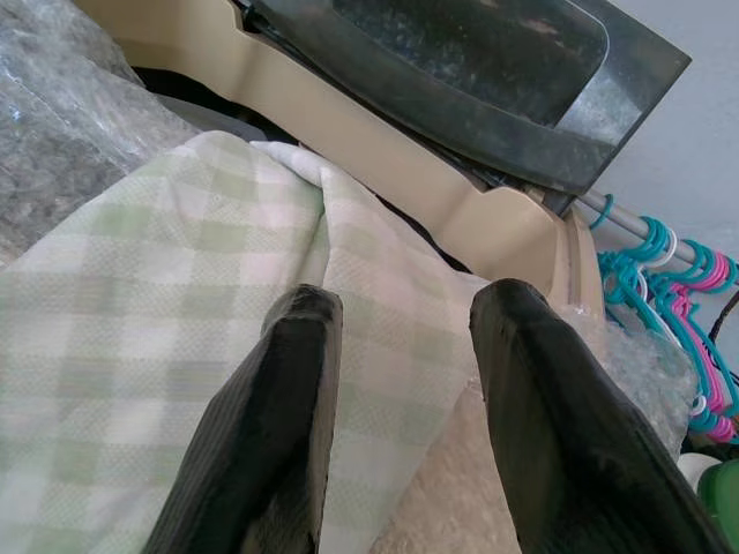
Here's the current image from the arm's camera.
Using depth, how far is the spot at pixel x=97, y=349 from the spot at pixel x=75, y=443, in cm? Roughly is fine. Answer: 2
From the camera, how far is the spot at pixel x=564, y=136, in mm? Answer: 415
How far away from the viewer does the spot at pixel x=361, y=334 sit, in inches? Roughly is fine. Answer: 5
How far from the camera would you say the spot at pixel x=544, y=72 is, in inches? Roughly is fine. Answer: 16
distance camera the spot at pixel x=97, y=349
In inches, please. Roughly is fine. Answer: 5
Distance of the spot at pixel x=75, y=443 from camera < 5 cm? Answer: no
